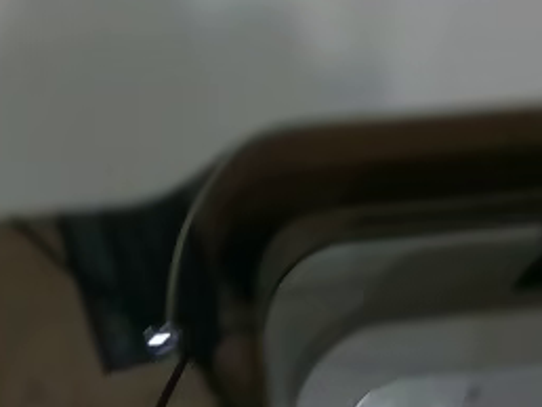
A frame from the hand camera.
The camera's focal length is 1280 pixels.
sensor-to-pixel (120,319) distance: 130.1 cm
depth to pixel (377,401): 77.6 cm
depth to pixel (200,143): 43.6 cm
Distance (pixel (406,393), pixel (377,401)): 1.8 cm
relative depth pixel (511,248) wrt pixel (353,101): 57.6 cm
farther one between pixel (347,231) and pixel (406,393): pixel (347,231)
